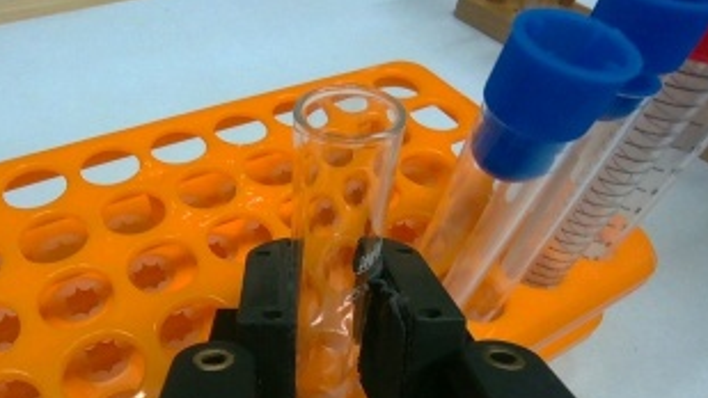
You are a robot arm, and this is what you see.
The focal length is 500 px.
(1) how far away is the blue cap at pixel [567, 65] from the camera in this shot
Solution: 6.0 cm.
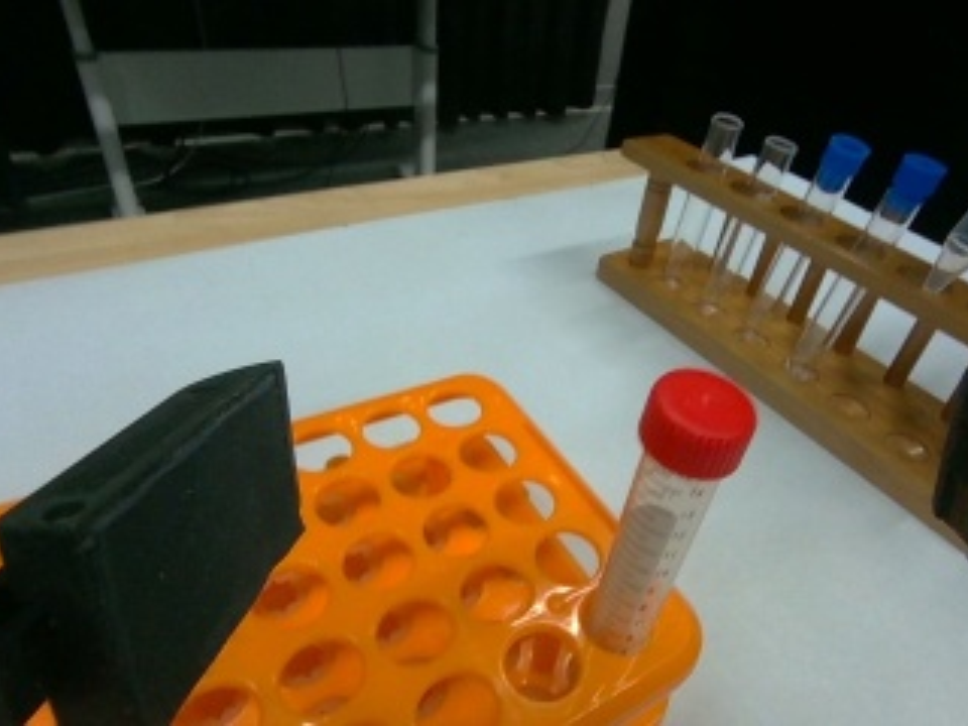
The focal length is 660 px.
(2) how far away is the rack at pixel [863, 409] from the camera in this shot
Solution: 30.9 cm.
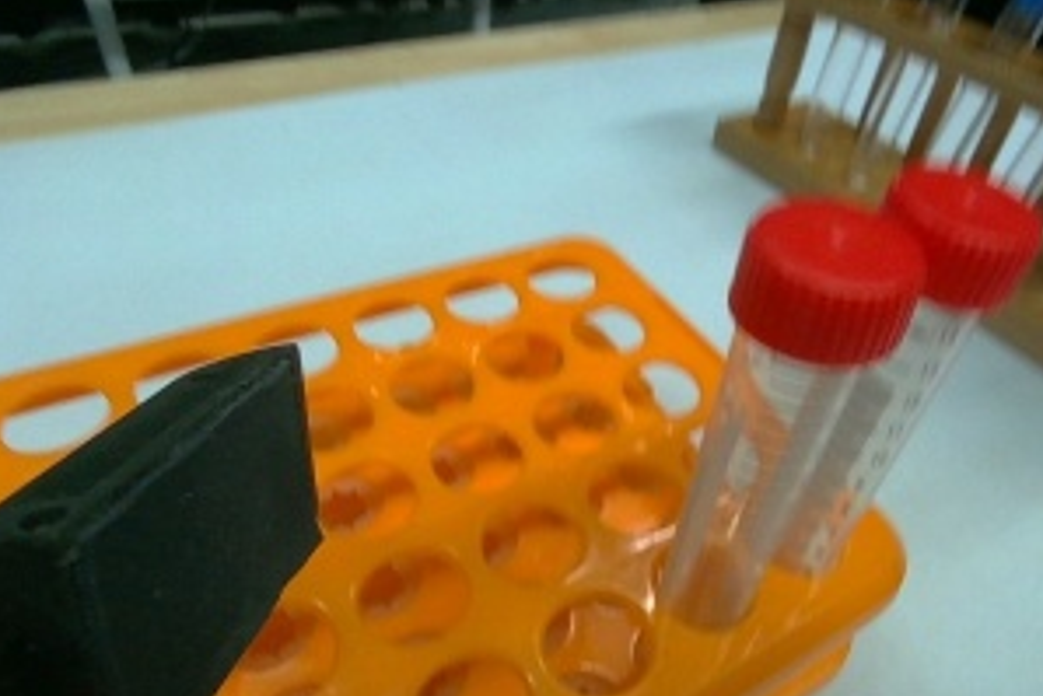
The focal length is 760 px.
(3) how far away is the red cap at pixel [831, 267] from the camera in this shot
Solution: 8.3 cm.
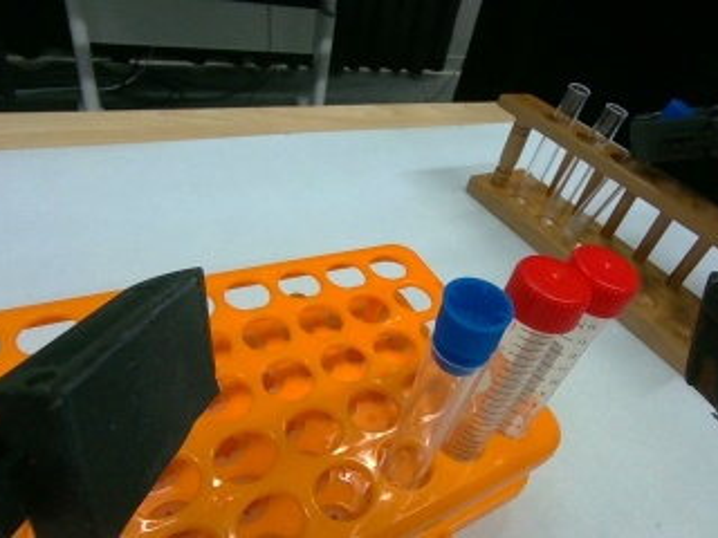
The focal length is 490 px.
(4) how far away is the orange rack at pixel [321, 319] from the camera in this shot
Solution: 20.4 cm.
